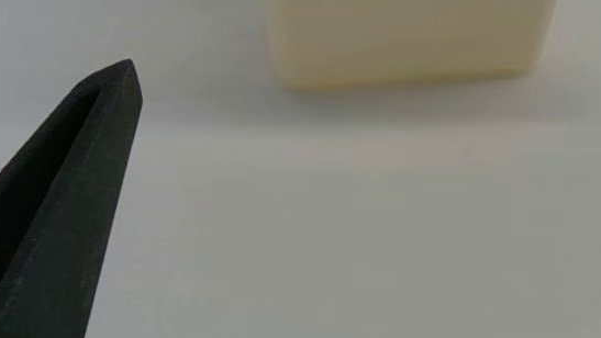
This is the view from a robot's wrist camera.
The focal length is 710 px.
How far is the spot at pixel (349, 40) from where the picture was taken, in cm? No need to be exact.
About 26 centimetres
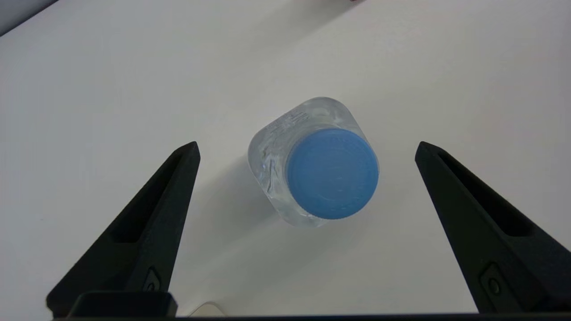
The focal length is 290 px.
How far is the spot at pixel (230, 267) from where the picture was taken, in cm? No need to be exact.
About 27 centimetres
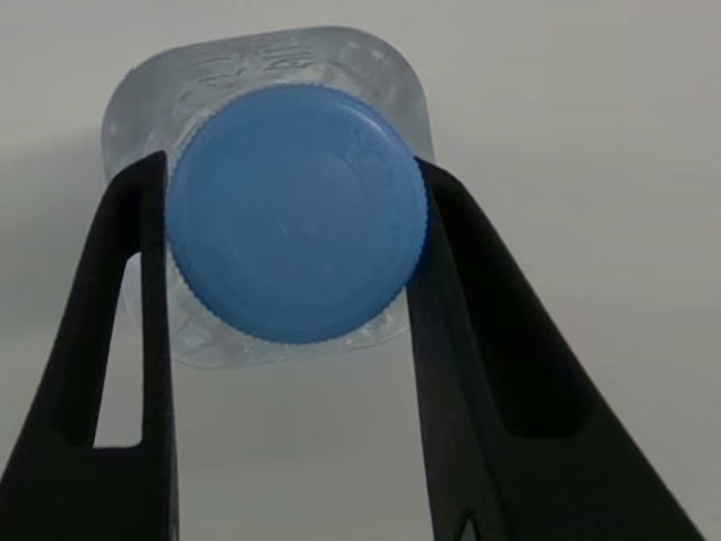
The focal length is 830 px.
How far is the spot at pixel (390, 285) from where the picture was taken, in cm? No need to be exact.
About 10 centimetres
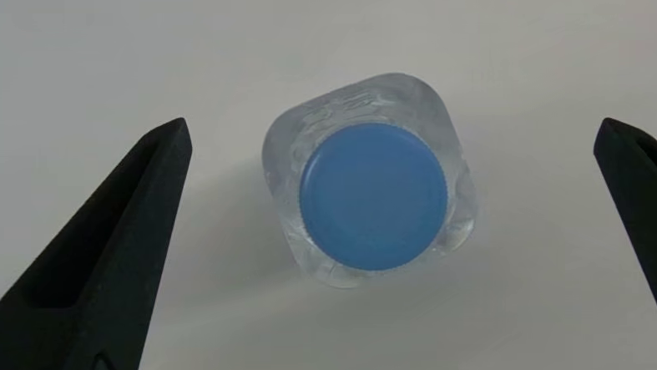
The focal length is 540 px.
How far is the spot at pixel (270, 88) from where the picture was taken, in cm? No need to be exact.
About 29 centimetres
